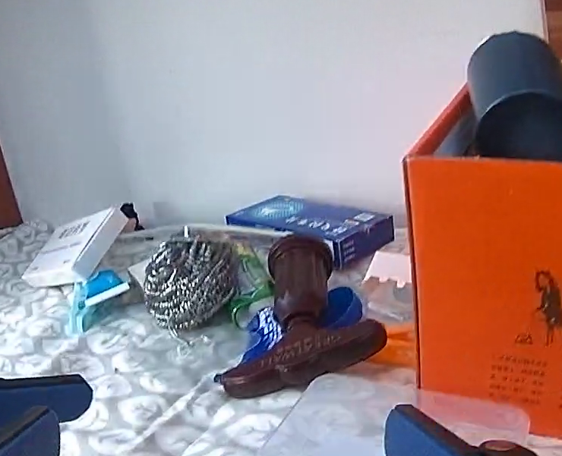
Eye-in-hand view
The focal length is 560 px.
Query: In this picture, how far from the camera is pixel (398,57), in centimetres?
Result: 34.2
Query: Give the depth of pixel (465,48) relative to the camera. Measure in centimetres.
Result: 32.5
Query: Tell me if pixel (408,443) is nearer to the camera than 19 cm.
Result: Yes
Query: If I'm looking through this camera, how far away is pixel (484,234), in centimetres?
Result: 15.8
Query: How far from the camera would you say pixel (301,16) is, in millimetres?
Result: 351
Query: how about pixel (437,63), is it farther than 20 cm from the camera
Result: Yes
